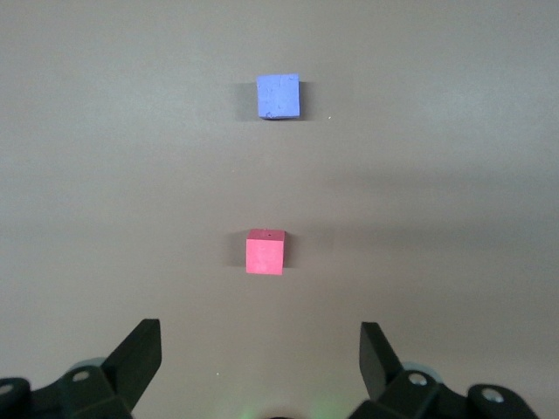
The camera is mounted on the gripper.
Judge whether the red cube seen at (265, 251) lies more than 20 cm away from the camera.

yes

Let me know whether the purple cube seen at (279, 97) is farther from the camera than 20 cm.

yes

camera distance: the point at (219, 94) less than the point at (86, 325)?

yes

Which lies at the greater depth: the point at (533, 19) or the point at (11, 166)?

the point at (11, 166)

